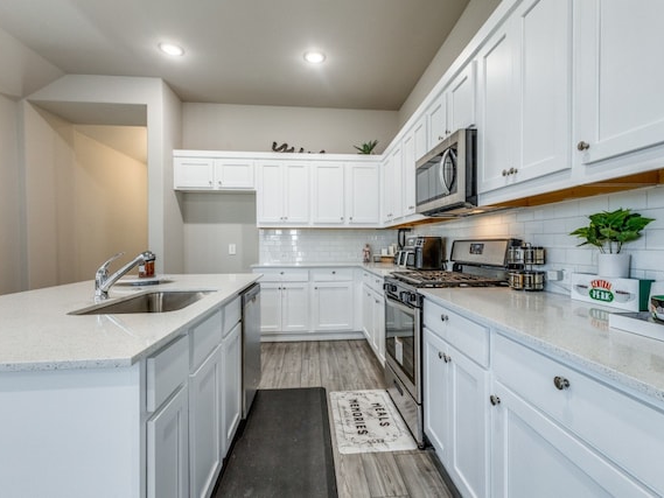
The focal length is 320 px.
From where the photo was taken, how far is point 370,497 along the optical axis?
1468mm

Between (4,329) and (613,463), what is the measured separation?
166cm

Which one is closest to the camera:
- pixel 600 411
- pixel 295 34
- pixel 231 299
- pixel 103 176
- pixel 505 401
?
pixel 600 411

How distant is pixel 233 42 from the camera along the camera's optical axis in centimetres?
290

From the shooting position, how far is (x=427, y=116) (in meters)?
2.39

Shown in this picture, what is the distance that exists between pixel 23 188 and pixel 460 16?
4322 mm

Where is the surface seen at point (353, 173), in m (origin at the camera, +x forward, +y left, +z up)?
(3.95, -0.27, 0.94)

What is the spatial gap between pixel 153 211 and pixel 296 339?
2190 mm

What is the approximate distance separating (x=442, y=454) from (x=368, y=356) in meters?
1.75

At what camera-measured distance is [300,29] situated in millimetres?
2695

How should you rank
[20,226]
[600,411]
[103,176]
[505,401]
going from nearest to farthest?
[600,411] → [505,401] → [20,226] → [103,176]

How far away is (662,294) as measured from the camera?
1083mm

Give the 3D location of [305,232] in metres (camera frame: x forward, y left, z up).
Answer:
(4.21, 0.35, 0.21)

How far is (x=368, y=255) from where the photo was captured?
4221mm

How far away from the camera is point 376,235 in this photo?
432 cm

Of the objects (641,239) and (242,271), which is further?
(242,271)

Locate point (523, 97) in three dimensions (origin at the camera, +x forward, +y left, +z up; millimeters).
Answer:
(1344, -819, 647)

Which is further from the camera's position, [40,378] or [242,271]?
[242,271]

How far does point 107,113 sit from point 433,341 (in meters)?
4.25

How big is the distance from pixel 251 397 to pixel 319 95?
11.0 ft

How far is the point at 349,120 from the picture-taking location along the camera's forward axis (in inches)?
170

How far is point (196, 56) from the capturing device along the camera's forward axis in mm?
3125

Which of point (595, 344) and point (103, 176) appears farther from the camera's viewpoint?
point (103, 176)
